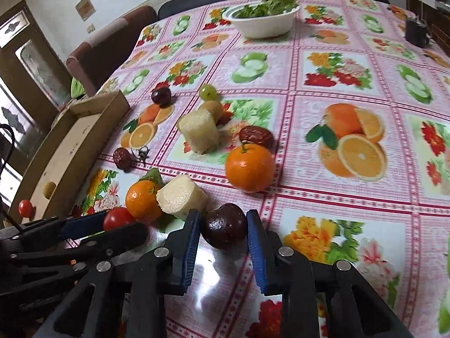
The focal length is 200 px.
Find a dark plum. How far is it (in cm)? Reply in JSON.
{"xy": [224, 226], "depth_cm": 11.0}
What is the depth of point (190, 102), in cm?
24.6
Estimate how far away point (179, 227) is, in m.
0.148
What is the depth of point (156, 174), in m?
0.167
